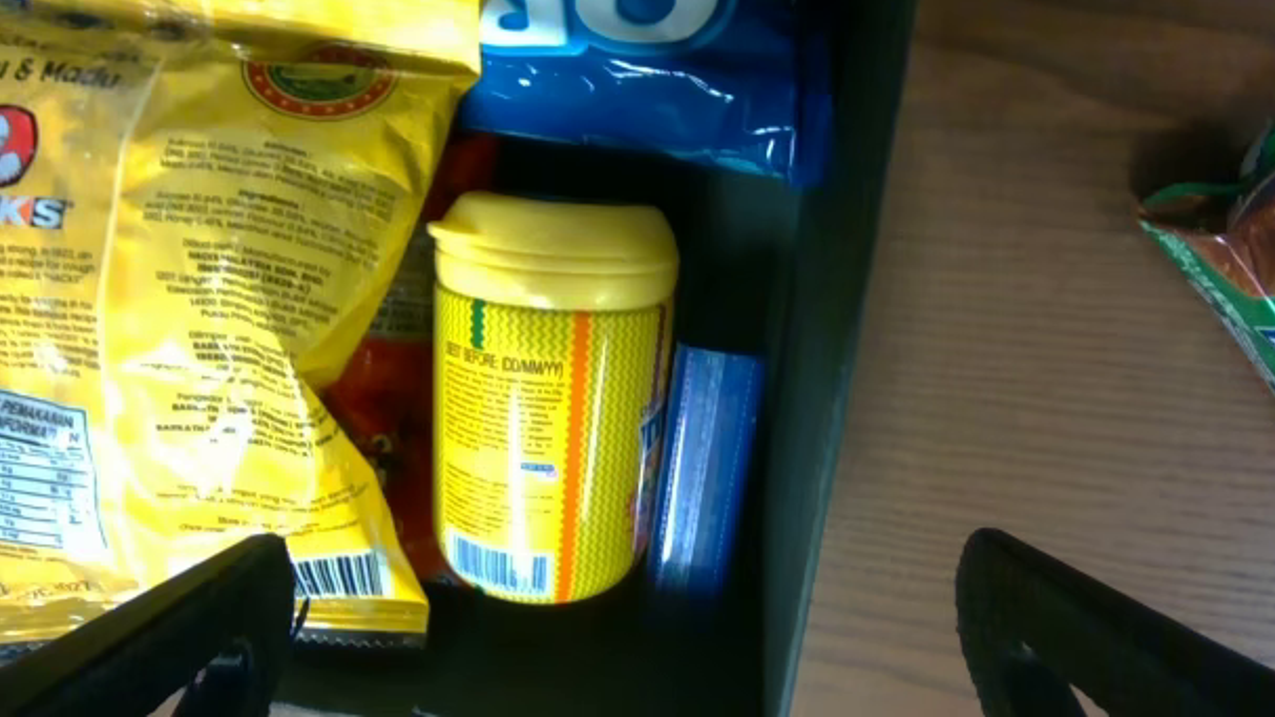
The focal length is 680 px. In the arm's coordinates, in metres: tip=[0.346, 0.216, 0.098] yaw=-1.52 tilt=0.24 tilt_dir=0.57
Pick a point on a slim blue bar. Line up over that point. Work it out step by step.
Slim blue bar: pixel (706, 465)
Going straight down, the gripper lands at: (647, 435)
Gap right in the picture ≈ 0.014 m
Gap up in the picture ≈ -0.010 m
Picture right, in the arm's axes = (cos(yaw), sin(yaw)) = (cos(-1.52), sin(-1.52)) = (0.051, -0.999)
Picture up, in the arm's axes = (-sin(yaw), cos(yaw)) = (0.999, 0.051)
Move = gap right × picture right + gap up × picture up = 0.014 × (0.051, -0.999) + (-0.010) × (0.999, 0.051) = (-0.009, -0.014) m
Goal = tip + move = (0.346, 0.216) + (-0.009, -0.014) = (0.337, 0.202) m
Length of the move = √((-0.009)² + (-0.014)²) = 0.017 m
Already lined up (within 0.02 m)? 0.017 < 0.02, so yes
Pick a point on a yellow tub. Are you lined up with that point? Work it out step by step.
Yellow tub: pixel (549, 392)
Going straight down, the gripper lands at: (647, 435)
Gap right in the picture ≈ -0.019 m
Gap up in the picture ≈ 0.012 m
Picture right, in the arm's axes = (cos(yaw), sin(yaw)) = (cos(-1.52), sin(-1.52)) = (0.051, -0.999)
Picture up, in the arm's axes = (-sin(yaw), cos(yaw)) = (0.999, 0.051)
Move = gap right × picture right + gap up × picture up = -0.019 × (0.051, -0.999) + 0.012 × (0.999, 0.051) = (0.011, 0.020) m
Goal = tip + move = (0.346, 0.216) + (0.011, 0.020) = (0.357, 0.236) m
Length of the move = √(0.011² + 0.020²) = 0.023 m
Lined up (within 0.02 m)? 0.023 ≥ 0.02, so no
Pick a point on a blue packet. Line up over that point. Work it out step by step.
Blue packet: pixel (643, 45)
Going straight down, the gripper lands at: (647, 435)
Gap right in the picture ≈ -0.002 m
Gap up in the picture ≈ 0.082 m
Picture right, in the arm's axes = (cos(yaw), sin(yaw)) = (cos(-1.52), sin(-1.52)) = (0.051, -0.999)
Picture up, in the arm's axes = (-sin(yaw), cos(yaw)) = (0.999, 0.051)
Move = gap right × picture right + gap up × picture up = -0.002 × (0.051, -0.999) + 0.082 × (0.999, 0.051) = (0.082, 0.006) m
Goal = tip + move = (0.346, 0.216) + (0.082, 0.006) = (0.428, 0.222) m
Length of the move = √(0.082² + 0.006²) = 0.082 m
Already lined up (within 0.02 m)? 0.082 ≥ 0.02, so no
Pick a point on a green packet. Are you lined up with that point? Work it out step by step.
Green packet: pixel (1231, 234)
Going straight down, the gripper lands at: (647, 435)
Gap right in the picture ≈ 0.132 m
Gap up in the picture ≈ 0.043 m
Picture right, in the arm's axes = (cos(yaw), sin(yaw)) = (cos(-1.52), sin(-1.52)) = (0.051, -0.999)
Picture up, in the arm's axes = (-sin(yaw), cos(yaw)) = (0.999, 0.051)
Move = gap right × picture right + gap up × picture up = 0.132 × (0.051, -0.999) + 0.043 × (0.999, 0.051) = (0.050, -0.130) m
Goal = tip + move = (0.346, 0.216) + (0.050, -0.130) = (0.396, 0.086) m
Length of the move = √(0.050² + (-0.130)²) = 0.139 m
Lined up (within 0.02 m)? 0.139 ≥ 0.02, so no
